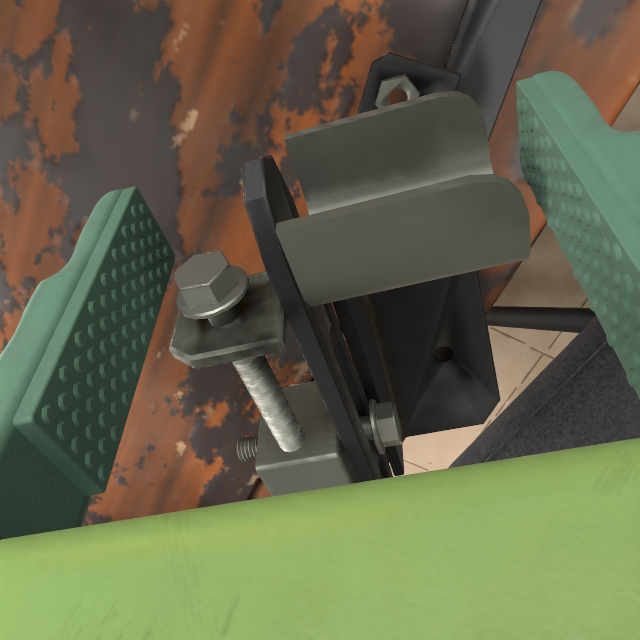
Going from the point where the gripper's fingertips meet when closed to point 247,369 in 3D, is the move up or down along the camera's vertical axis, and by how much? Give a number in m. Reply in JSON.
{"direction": "down", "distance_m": 0.047}

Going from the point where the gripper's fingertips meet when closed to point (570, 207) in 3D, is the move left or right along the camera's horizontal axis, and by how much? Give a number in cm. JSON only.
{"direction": "right", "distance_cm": 4.1}

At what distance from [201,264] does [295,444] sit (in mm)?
63

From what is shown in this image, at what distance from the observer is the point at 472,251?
0.12m

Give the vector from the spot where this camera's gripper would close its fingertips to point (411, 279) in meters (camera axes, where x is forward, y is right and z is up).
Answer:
(-0.012, 0.018, -0.026)

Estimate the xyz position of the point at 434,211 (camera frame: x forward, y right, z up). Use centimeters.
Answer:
(11.7, 2.3, 2.1)

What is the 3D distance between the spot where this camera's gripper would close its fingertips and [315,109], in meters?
0.06

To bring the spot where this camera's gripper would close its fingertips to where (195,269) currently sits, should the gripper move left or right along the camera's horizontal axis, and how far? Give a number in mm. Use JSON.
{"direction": "left", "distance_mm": 29}

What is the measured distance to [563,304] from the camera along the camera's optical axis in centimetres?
101.6

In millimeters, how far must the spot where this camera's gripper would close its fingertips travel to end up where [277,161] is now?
67

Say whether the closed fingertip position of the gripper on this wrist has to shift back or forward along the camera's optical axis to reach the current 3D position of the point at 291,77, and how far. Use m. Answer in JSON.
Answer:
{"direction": "forward", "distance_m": 0.050}

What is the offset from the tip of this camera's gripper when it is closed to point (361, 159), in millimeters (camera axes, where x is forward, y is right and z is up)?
(12, 9, 6)

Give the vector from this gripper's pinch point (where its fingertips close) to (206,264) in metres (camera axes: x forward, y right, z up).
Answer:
(-0.012, -0.027, -0.023)

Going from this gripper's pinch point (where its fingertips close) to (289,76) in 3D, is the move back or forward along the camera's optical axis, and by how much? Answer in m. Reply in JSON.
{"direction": "forward", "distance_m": 0.050}

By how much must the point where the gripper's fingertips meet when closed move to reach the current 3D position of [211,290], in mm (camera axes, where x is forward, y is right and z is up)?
(-16, -25, -29)

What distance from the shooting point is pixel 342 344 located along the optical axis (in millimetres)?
172

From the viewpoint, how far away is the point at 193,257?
0.439 feet

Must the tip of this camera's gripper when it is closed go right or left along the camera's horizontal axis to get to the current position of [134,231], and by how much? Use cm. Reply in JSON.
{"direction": "left", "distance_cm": 4.3}
